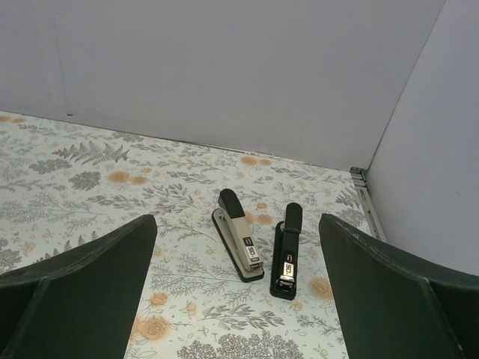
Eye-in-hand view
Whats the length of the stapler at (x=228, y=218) My estimate is 146 millimeters.
